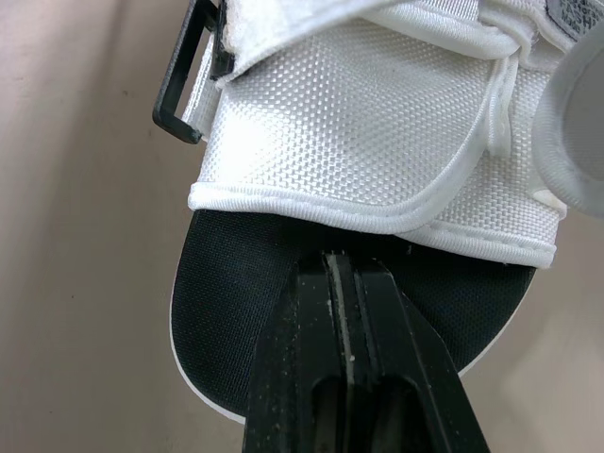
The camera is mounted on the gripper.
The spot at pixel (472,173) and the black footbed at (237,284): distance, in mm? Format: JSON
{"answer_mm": 66}
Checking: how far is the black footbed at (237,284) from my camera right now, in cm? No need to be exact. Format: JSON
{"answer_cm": 9}
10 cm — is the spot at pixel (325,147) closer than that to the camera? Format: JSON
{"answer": true}
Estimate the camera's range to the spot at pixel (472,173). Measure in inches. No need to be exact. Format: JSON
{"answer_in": 4}
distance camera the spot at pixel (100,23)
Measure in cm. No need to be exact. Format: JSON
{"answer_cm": 16}
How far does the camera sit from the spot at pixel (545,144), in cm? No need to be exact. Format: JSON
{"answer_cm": 8}
